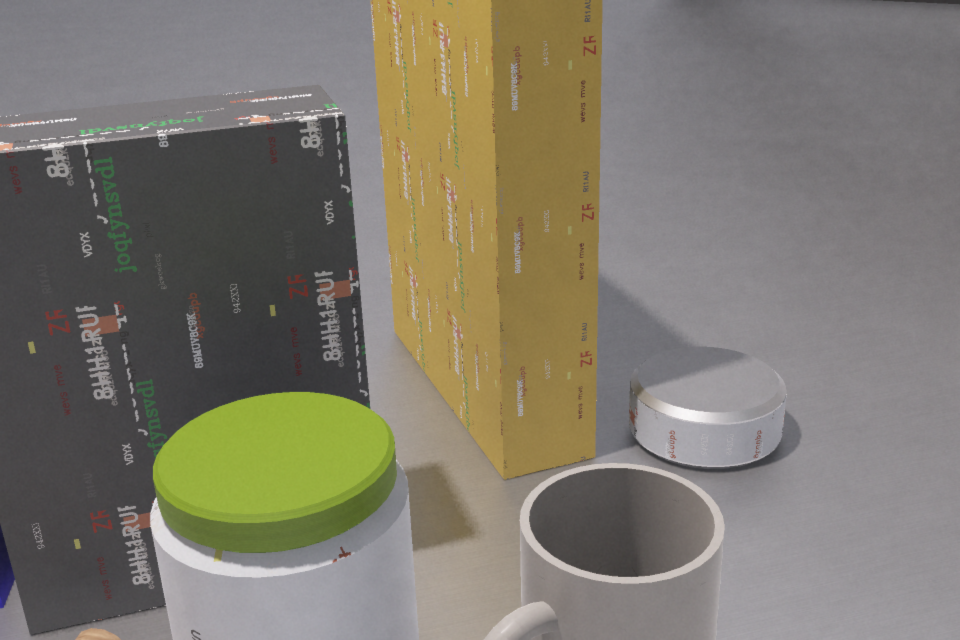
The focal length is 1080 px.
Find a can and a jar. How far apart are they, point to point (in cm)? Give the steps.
Can: at (707, 407), depth ≈ 57.1 cm
Jar: at (285, 523), depth ≈ 33.6 cm
Gap in the image plane ≈ 18.1 cm
Depth gap = 57.1 - 33.6 = 23.5 cm
Distance = √(gap in the image plane² + depth gap²) = √(18.1² + 23.5²) = 29.7 cm
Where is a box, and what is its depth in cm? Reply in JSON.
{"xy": [156, 313], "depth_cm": 43.7}
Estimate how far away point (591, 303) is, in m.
0.553
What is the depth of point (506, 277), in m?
0.529
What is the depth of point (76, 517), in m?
0.462
